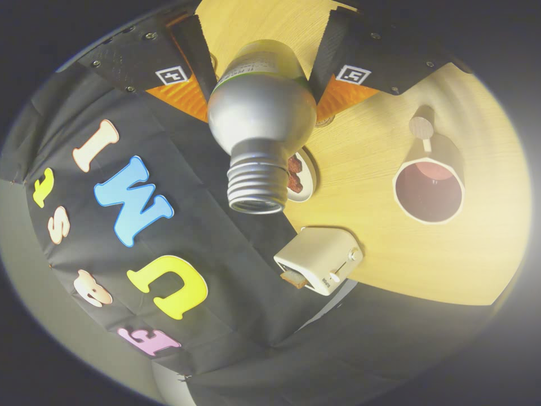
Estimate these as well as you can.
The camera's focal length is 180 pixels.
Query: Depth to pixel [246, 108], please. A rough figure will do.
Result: The depth at pixel [246, 108] is 8 centimeters.
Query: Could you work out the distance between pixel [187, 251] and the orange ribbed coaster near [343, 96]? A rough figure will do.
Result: The distance separating pixel [187, 251] and the orange ribbed coaster near [343, 96] is roughly 71 centimeters.
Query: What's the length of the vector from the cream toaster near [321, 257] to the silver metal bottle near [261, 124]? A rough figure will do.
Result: The 3D distance between the cream toaster near [321, 257] and the silver metal bottle near [261, 124] comes to 38 centimeters.
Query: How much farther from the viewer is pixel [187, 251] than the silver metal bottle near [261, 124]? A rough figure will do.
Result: From the viewpoint, pixel [187, 251] is farther than the silver metal bottle near [261, 124] by approximately 55 centimeters.
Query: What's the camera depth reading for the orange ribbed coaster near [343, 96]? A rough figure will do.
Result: From where the picture was taken, the orange ribbed coaster near [343, 96] is about 9 centimeters away.
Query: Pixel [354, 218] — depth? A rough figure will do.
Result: The camera is separated from pixel [354, 218] by 38 centimeters.
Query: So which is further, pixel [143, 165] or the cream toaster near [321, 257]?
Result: Checking pixel [143, 165] against the cream toaster near [321, 257], the farther from the camera turns out to be pixel [143, 165].
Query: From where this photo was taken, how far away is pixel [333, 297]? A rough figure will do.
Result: The range from the camera to pixel [333, 297] is 93 centimeters.
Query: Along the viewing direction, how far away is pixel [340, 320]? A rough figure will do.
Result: The estimated depth of pixel [340, 320] from the camera is 73 centimeters.
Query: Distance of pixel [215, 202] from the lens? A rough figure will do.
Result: The z-distance from the camera to pixel [215, 202] is 68 centimeters.
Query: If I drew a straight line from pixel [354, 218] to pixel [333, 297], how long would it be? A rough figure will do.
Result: Pixel [354, 218] and pixel [333, 297] are 84 centimeters apart.
